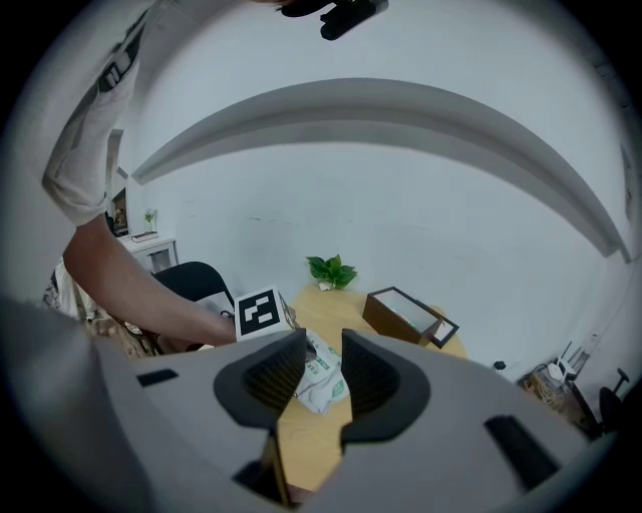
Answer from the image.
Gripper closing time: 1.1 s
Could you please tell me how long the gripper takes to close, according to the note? The gripper takes 1.1 s to close.
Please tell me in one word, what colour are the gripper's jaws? Black
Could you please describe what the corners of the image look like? Dark, with fisheye vignetting
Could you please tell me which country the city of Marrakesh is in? Marrakesh is in Morocco.
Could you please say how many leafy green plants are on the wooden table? One plant
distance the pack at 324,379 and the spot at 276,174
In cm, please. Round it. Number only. 75
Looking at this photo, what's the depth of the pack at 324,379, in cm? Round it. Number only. 25
